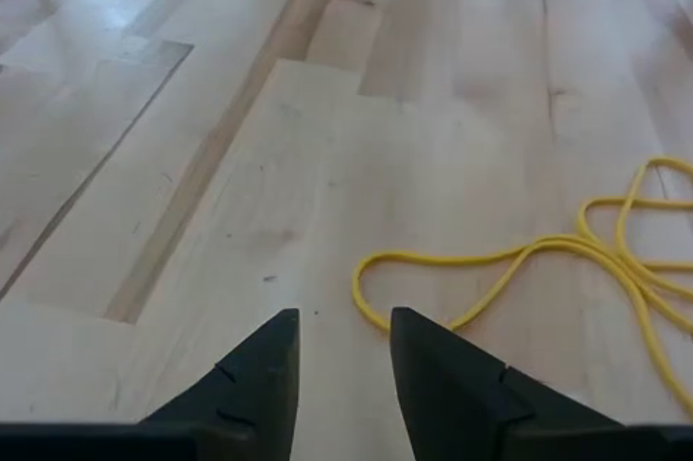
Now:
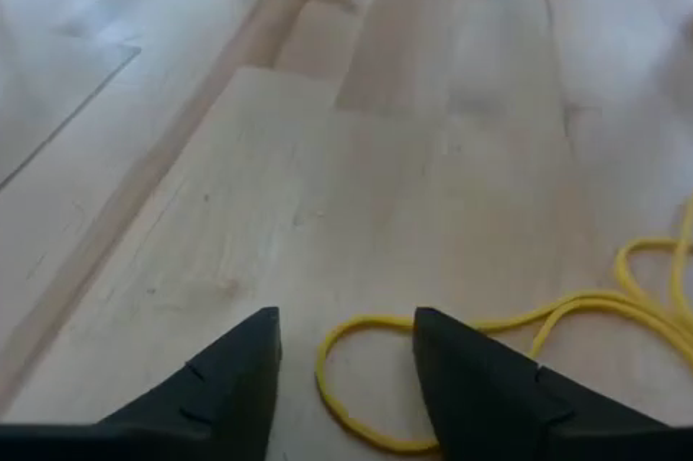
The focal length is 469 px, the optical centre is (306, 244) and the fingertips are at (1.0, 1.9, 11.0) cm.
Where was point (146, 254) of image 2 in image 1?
[221, 209]
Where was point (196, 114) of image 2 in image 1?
[247, 101]
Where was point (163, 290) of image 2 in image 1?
[237, 235]
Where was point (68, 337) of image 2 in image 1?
[174, 264]
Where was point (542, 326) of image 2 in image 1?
[514, 260]
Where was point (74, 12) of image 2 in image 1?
[133, 13]
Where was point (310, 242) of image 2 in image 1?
[342, 200]
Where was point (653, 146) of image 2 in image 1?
[621, 124]
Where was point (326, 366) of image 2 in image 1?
[359, 285]
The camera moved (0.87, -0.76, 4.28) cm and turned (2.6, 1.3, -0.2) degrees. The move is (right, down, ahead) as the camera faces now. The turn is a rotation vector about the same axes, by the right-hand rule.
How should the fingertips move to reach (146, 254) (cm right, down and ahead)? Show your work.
Same point in image 1: (221, 209)
Lens distortion: small
With the camera's turn undone = (221, 209) rotated by (-2.6, -1.3, 0.2) degrees = (210, 230)
Disparity in x = 210 - 146 = 64 px
Pixels from centre = 210 - 306 = -96 px
Depth = (focal length · move right - pixels from centre · move ahead) / disparity = (469 · 0.87 - (-96) · 4.28) / 64 = (408.03 - (-410.88)) / 64 = 818.91 / 64 = 12.8 cm
Right of the camera = (x - centre x) · depth / focal length = (146 - 306) · 12.8 / 469 = -4.4 cm
Down from the camera = (y - centre y) · depth / focal length = (254 - 244) · 12.8 / 469 = 0.3 cm
From the fingertips = (right, down, depth) - fingertips = (-4.4, 0.3, 12.8) - (1.0, 1.9, 11.0) = (-5.4, -1.6, 1.8) cm
Is that point where the fingertips would close? no
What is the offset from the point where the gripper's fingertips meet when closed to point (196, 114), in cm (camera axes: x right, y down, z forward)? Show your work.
Same point in image 1: (247, 101)
Lens distortion: small
With the camera's turn undone = (247, 101) rotated by (-2.6, -1.3, 0.2) degrees = (237, 123)
Disparity in x = 237 - 196 = 41 px
Pixels from centre = 237 - 306 = -69 px
Depth = (focal length · move right - pixels from centre · move ahead) / disparity = (469 · 0.87 - (-69) · 4.28) / 41 = (408.03 - (-295.32)) / 41 = 703.35 / 41 = 17.2 cm
Right of the camera = (x - centre x) · depth / focal length = (196 - 306) · 17.2 / 469 = -4.0 cm
Down from the camera = (y - centre y) · depth / focal length = (114 - 244) · 17.2 / 469 = -4.8 cm
From the fingertips = (right, down, depth) - fingertips = (-4.0, -4.8, 17.2) - (1.0, 1.9, 11.0) = (-5.0, -6.7, 6.2) cm
Is that point where the fingertips would close? no
